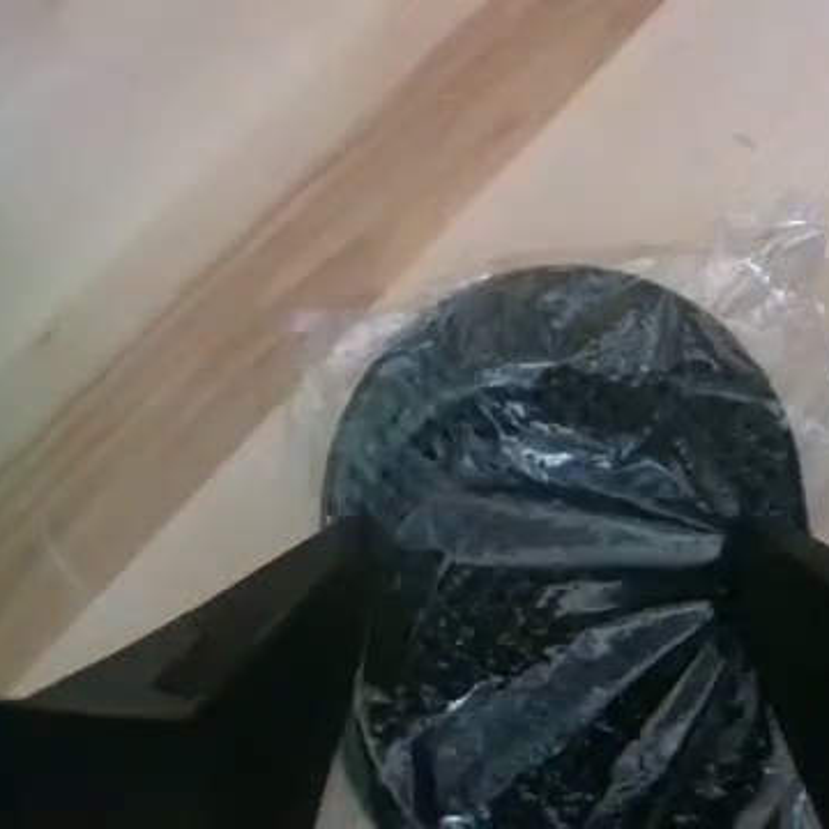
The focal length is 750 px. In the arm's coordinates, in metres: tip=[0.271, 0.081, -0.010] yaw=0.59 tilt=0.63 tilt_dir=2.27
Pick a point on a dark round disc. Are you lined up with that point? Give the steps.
Dark round disc: at (563, 470)
Going straight down, the gripper lands at: (566, 552)
Error right in the picture: about 0.000 m
Error up in the picture: about 0.009 m
Picture right, in the arm's axes = (cos(yaw), sin(yaw)) = (cos(0.59), sin(0.59)) = (0.831, 0.556)
Picture up, in the arm's axes = (-sin(yaw), cos(yaw)) = (-0.556, 0.831)
Move = error right * picture right + error up * picture up = 0.000 * (0.831, 0.556) + 0.009 * (-0.556, 0.831) = (-0.005, 0.007) m
Goal = tip + move = (0.271, 0.081) + (-0.005, 0.007) = (0.266, 0.088) m
Distance to move = sqrt((-0.005)^2 + 0.007^2) = 0.009 m
Lined up (within 0.02 m)? 0.009 < 0.02, so yes
